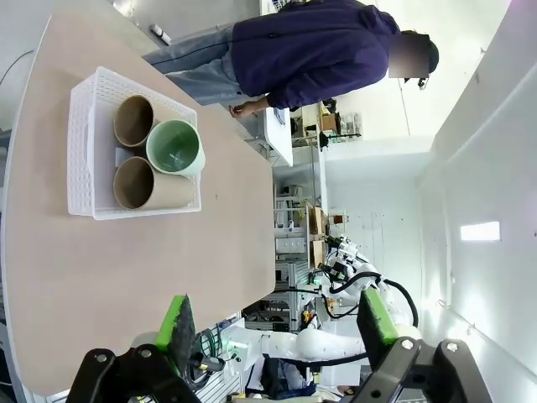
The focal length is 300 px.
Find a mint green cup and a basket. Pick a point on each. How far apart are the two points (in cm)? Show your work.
Mint green cup: pixel (174, 147), depth ≈ 48.3 cm
Basket: pixel (80, 150), depth ≈ 36.2 cm
Offset in the image plane ≈ 10.7 cm
Depth offset = 48.3 - 36.2 = 12.1 cm
Distance = √(offset in the image plane² + depth offset²) = √(10.7² + 12.1²) = 16.2 cm
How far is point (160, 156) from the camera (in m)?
0.471
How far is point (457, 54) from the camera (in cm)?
335.5
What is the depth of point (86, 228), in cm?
40.4
